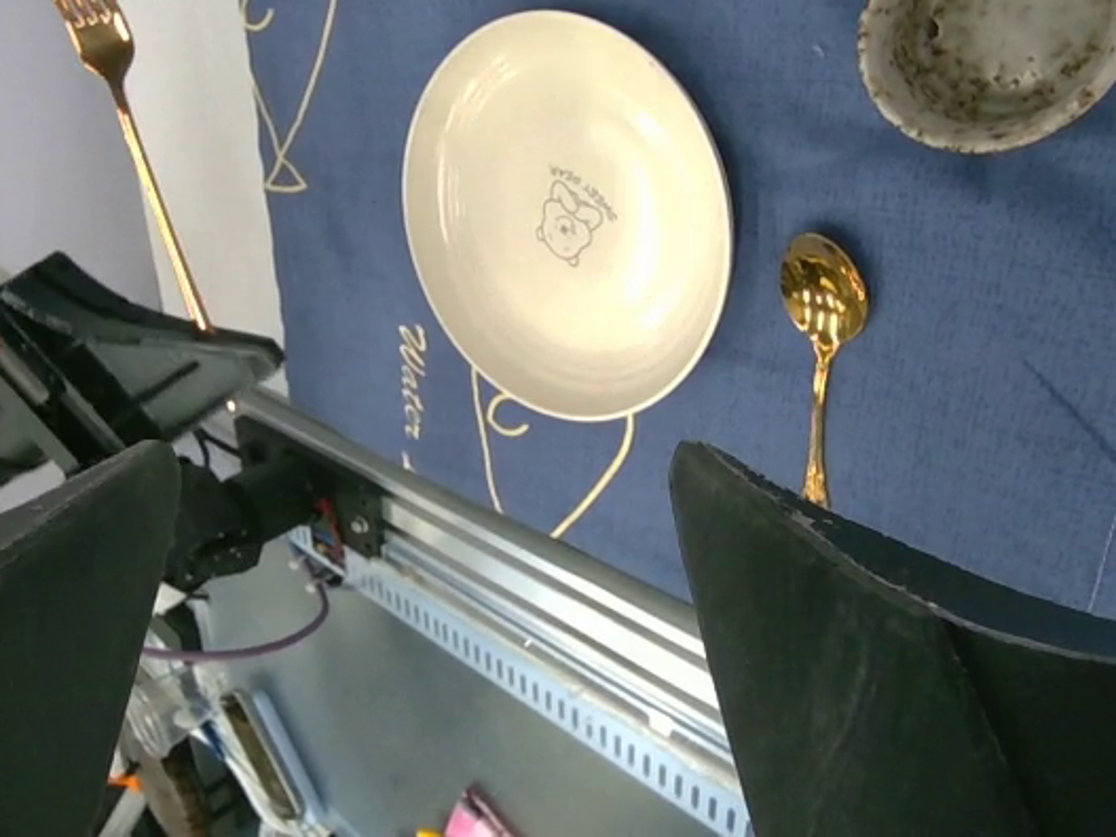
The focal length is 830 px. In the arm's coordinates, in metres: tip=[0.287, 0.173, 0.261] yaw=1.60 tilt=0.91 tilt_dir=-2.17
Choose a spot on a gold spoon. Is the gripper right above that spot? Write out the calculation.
Gold spoon: at (821, 282)
Spot straight below the gripper: (893, 224)
Error right in the image ~ -0.020 m
Error up in the image ~ -0.025 m
Image right, in the arm's axes = (cos(yaw), sin(yaw)) = (cos(1.60), sin(1.60)) = (-0.029, 1.000)
Image up, in the arm's axes = (-sin(yaw), cos(yaw)) = (-1.000, -0.029)
Move = error right * image right + error up * image up = -0.020 * (-0.029, 1.000) + (-0.025) * (-1.000, -0.029) = (0.026, -0.019) m
Goal = tip + move = (0.287, 0.173) + (0.026, -0.019) = (0.313, 0.154) m
Length of the move = sqrt(0.026**2 + (-0.019)**2) = 0.032 m
Lined up (within 0.02 m)? 0.032 >= 0.02, so no
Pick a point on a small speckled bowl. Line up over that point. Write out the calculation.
Small speckled bowl: at (990, 17)
Spot straight below the gripper: (893, 224)
Error right in the image ~ 0.016 m
Error up in the image ~ 0.072 m
Image right, in the arm's axes = (cos(yaw), sin(yaw)) = (cos(1.60), sin(1.60)) = (-0.029, 1.000)
Image up, in the arm's axes = (-sin(yaw), cos(yaw)) = (-1.000, -0.029)
Move = error right * image right + error up * image up = 0.016 * (-0.029, 1.000) + 0.072 * (-1.000, -0.029) = (-0.072, 0.014) m
Goal = tip + move = (0.287, 0.173) + (-0.072, 0.014) = (0.215, 0.187) m
Length of the move = sqrt((-0.072)**2 + 0.014**2) = 0.073 m
Lined up before the move (within 0.02 m)? 0.073 >= 0.02, so no
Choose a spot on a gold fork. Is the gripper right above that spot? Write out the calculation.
Gold fork: at (94, 17)
Spot straight below the gripper: (893, 224)
Error right in the image ~ -0.274 m
Error up in the image ~ 0.067 m
Image right, in the arm's axes = (cos(yaw), sin(yaw)) = (cos(1.60), sin(1.60)) = (-0.029, 1.000)
Image up, in the arm's axes = (-sin(yaw), cos(yaw)) = (-1.000, -0.029)
Move = error right * image right + error up * image up = -0.274 * (-0.029, 1.000) + 0.067 * (-1.000, -0.029) = (-0.059, -0.276) m
Goal = tip + move = (0.287, 0.173) + (-0.059, -0.276) = (0.228, -0.103) m
Length of the move = sqrt((-0.059)**2 + (-0.276)**2) = 0.282 m
Lined up (within 0.02 m)? 0.282 >= 0.02, so no
